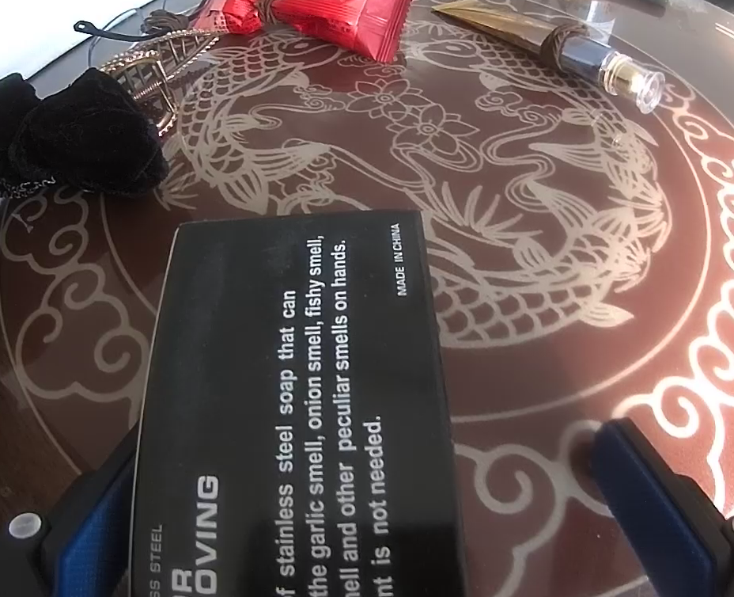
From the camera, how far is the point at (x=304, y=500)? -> About 7.6 cm.
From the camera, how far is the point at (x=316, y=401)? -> About 8.5 cm.
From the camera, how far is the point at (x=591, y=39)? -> About 18.7 cm.
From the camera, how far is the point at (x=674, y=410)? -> About 11.5 cm.
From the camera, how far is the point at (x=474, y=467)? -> About 11.1 cm.
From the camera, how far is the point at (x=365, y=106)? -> About 19.0 cm.
